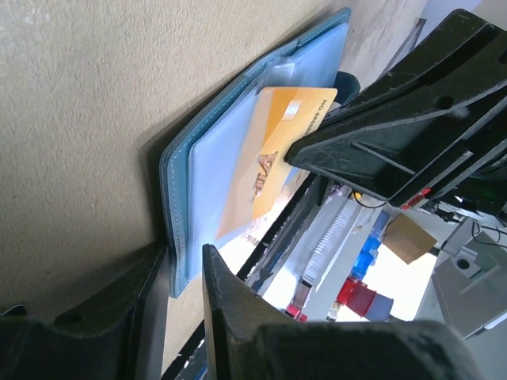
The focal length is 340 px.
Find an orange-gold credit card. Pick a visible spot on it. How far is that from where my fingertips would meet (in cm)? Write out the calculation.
Where the fingertips would meet: pixel (185, 249), depth ~ 14.8 cm
Orange-gold credit card: pixel (292, 107), depth ~ 15.7 cm
Forward = object depth - fingertip depth = 15.7 - 14.8 = 0.9 cm
Right of the fingertips ~ 4.9 cm
Down from the fingertips ~ -6.4 cm
Straight-line distance = sqrt(forward**2 + right**2 + down**2) = sqrt(0.9**2 + 4.9**2 + (-6.4)**2) = 8.1 cm
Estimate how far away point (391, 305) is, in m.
2.471
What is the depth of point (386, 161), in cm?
20.4
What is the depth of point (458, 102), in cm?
16.6
